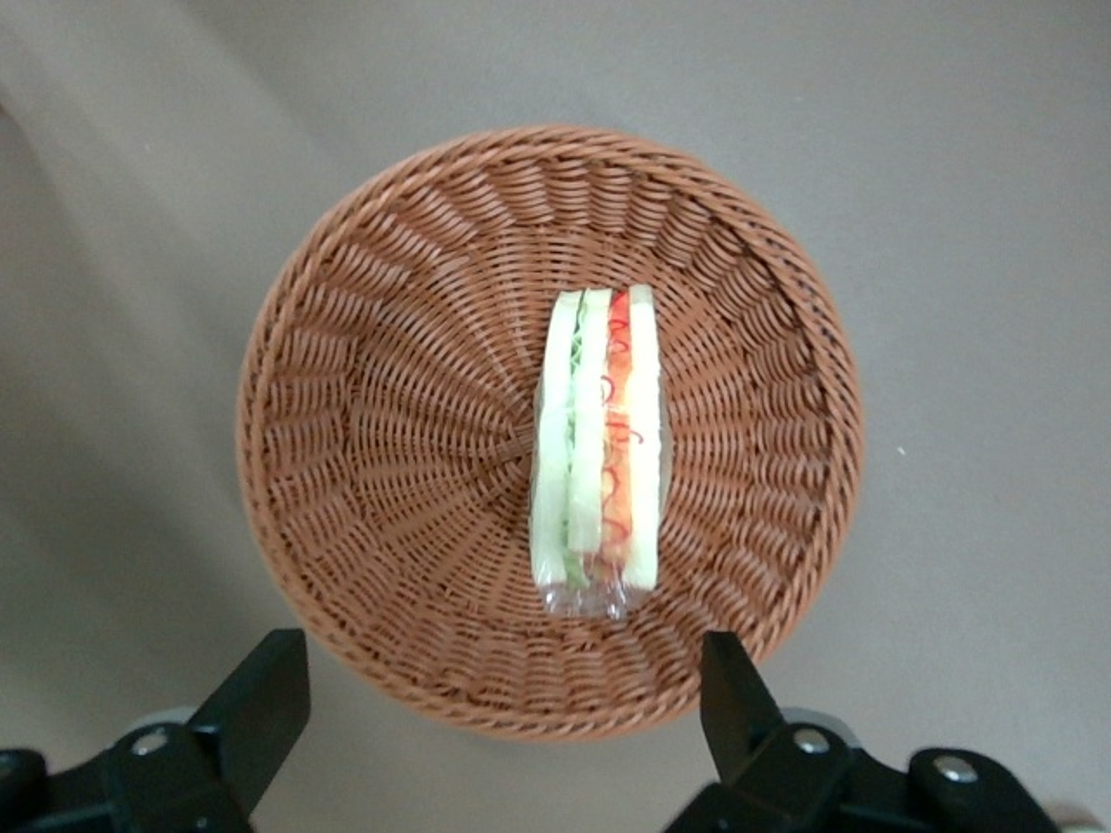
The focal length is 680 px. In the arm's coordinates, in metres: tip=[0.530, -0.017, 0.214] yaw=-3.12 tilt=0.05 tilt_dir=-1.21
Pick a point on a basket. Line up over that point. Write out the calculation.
Basket: pixel (391, 368)
Going straight down, the gripper lands at: (530, 538)
Gap right in the image ≈ -0.078 m
Gap up in the image ≈ 0.060 m
Image right, in the arm's axes = (cos(yaw), sin(yaw)) = (cos(-3.12), sin(-3.12)) = (-1.000, -0.022)
Image up, in the arm's axes = (-sin(yaw), cos(yaw)) = (0.022, -1.000)
Move = gap right × image right + gap up × image up = -0.078 × (-1.000, -0.022) + 0.060 × (0.022, -1.000) = (0.079, -0.058) m
Goal = tip + move = (0.530, -0.017) + (0.079, -0.058) = (0.609, -0.075) m
Distance to move = √(0.079² + (-0.058)²) = 0.098 m
Lined up already (within 0.02 m)? 0.098 ≥ 0.02, so no
